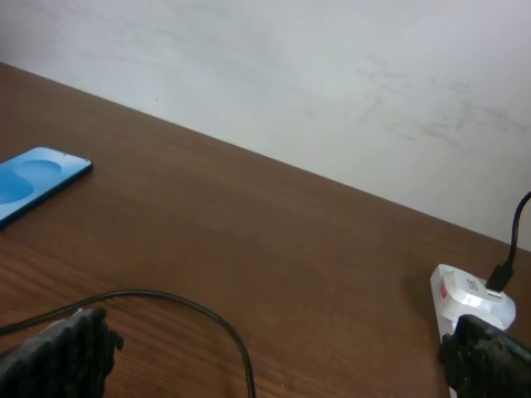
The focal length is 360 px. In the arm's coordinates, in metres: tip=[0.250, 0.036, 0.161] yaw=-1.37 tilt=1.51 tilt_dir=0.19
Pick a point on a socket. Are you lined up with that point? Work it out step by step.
Socket: at (468, 301)
Where the gripper would land if it went straight down: below the picture
Offset right in the picture: about 0.213 m
Offset up in the picture: about 0.188 m
Picture right, in the arm's axes = (cos(yaw), sin(yaw)) = (cos(-1.37), sin(-1.37)) = (0.199, -0.980)
Picture up, in the arm's axes = (-sin(yaw), cos(yaw)) = (0.980, 0.199)
Move = offset right * picture right + offset up * picture up = 0.213 * (0.199, -0.980) + 0.188 * (0.980, 0.199) = (0.227, -0.171) m
Target = tip + move = (0.250, 0.036) + (0.227, -0.171) = (0.477, -0.135) m
Distance to move = sqrt(0.227^2 + (-0.171)^2) = 0.284 m
Lined up (within 0.02 m)? 0.284 >= 0.02, so no
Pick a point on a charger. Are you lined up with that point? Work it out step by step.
Charger: at (187, 304)
Where the gripper would land if it went straight down: below the picture
Offset right in the picture: about -0.042 m
Offset up in the picture: about 0.162 m
Picture right, in the arm's axes = (cos(yaw), sin(yaw)) = (cos(-1.37), sin(-1.37)) = (0.199, -0.980)
Picture up, in the arm's axes = (-sin(yaw), cos(yaw)) = (0.980, 0.199)
Move = offset right * picture right + offset up * picture up = -0.042 * (0.199, -0.980) + 0.162 * (0.980, 0.199) = (0.150, 0.073) m
Target = tip + move = (0.250, 0.036) + (0.150, 0.073) = (0.400, 0.109) m
Distance to move = sqrt(0.150^2 + 0.073^2) = 0.167 m
Lined up (within 0.02 m)? 0.167 >= 0.02, so no
